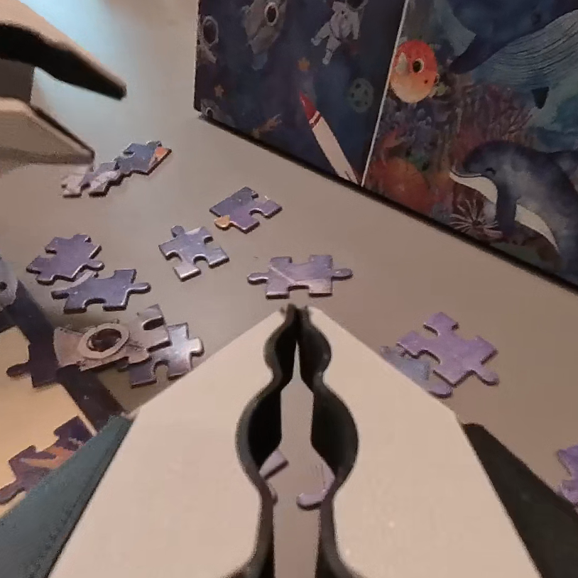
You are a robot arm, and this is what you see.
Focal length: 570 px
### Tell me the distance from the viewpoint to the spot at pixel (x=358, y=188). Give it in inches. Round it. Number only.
13

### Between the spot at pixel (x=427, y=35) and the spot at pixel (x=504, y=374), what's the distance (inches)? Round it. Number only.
6

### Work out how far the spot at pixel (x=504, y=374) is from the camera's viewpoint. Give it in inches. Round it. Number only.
9

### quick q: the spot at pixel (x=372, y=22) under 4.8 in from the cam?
No

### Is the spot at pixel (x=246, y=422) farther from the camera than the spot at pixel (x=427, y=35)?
No

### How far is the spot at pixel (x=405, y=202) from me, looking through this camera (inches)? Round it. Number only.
12

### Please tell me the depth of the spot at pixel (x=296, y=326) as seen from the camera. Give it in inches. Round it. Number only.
5

